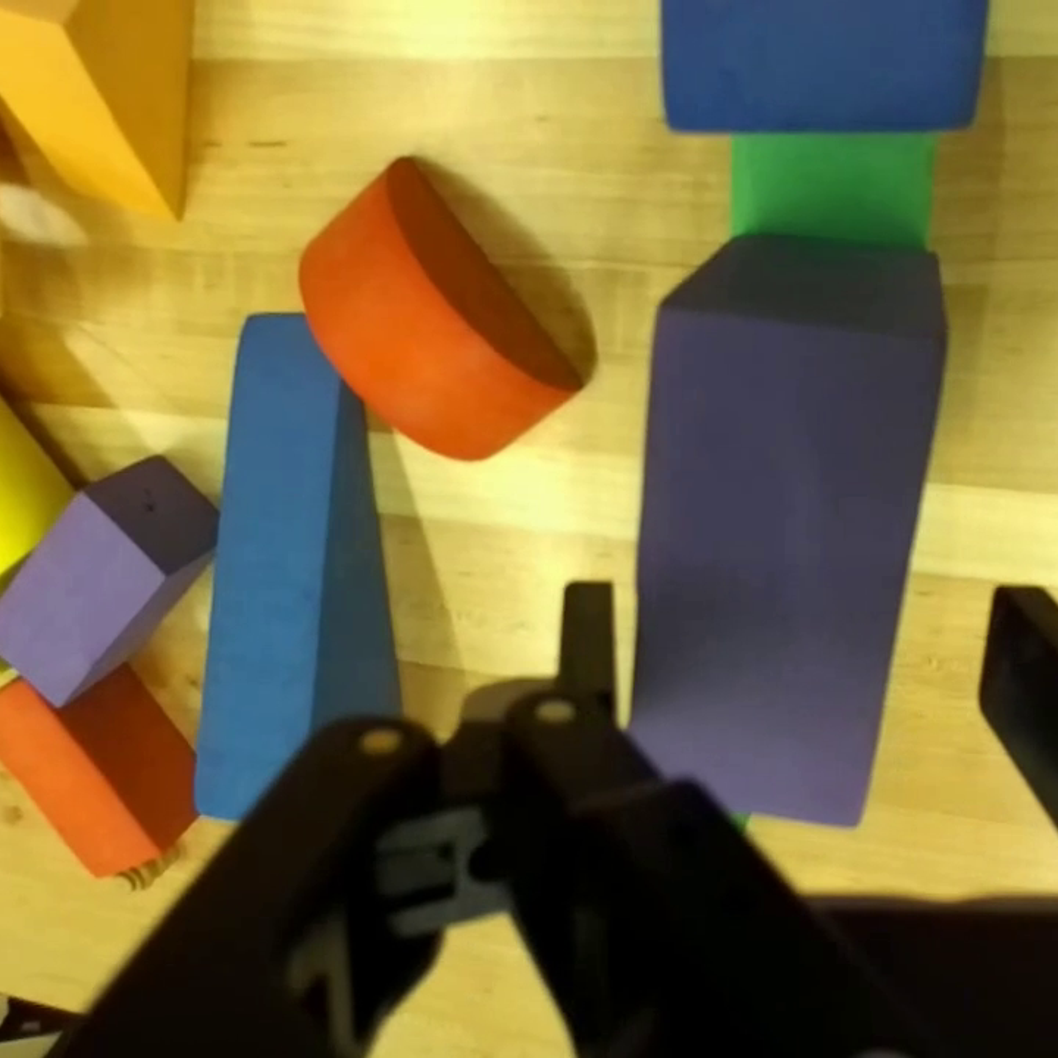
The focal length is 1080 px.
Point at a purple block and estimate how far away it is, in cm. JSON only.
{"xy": [786, 507], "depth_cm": 14.0}
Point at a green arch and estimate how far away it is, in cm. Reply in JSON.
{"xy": [832, 185], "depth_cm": 19.6}
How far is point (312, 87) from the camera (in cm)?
29.2
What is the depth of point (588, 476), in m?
0.32
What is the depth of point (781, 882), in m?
0.09
